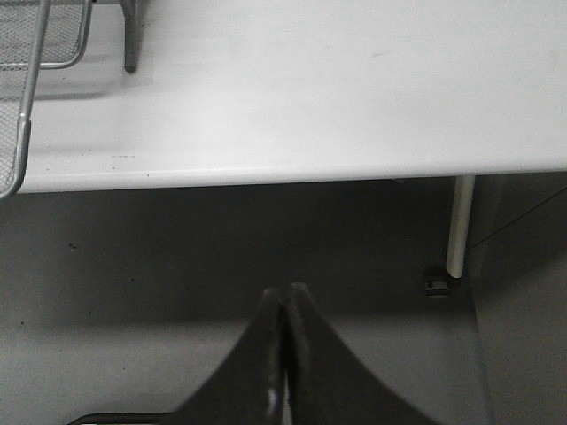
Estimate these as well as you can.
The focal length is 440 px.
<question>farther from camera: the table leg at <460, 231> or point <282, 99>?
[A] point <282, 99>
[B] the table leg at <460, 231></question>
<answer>B</answer>
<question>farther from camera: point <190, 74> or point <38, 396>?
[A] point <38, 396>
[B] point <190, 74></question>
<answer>A</answer>
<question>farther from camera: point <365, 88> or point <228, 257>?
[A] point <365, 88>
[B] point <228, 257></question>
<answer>B</answer>
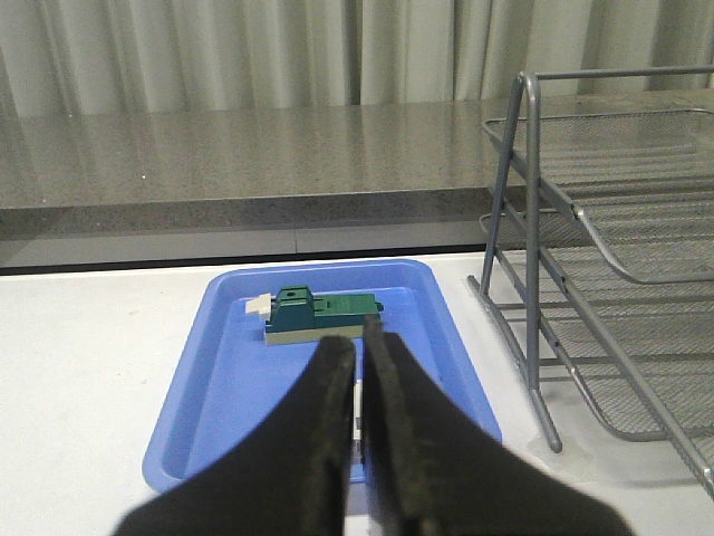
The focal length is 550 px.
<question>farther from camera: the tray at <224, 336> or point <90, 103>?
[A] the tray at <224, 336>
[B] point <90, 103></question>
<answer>B</answer>
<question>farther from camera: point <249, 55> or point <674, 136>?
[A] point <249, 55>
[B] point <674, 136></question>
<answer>A</answer>
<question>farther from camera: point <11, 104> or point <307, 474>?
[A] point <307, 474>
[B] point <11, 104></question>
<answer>B</answer>
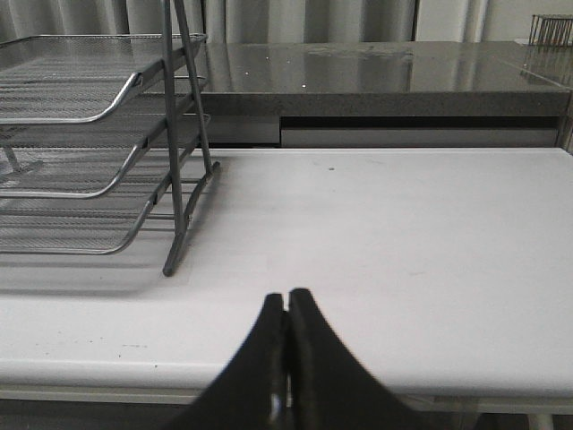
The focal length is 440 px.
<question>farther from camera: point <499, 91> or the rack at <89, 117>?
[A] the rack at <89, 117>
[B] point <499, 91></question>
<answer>B</answer>
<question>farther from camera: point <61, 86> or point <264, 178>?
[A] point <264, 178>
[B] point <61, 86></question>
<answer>A</answer>
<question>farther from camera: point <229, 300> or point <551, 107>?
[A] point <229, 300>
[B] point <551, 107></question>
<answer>B</answer>
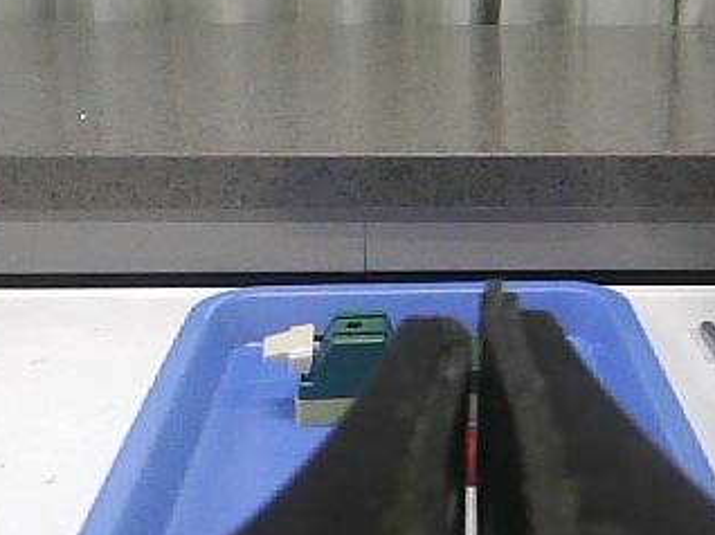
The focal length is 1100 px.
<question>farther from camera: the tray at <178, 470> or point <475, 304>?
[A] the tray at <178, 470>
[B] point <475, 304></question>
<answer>B</answer>
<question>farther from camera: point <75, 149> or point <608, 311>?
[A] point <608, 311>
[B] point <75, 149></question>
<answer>B</answer>
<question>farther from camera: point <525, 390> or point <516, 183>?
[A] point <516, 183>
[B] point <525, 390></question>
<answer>A</answer>
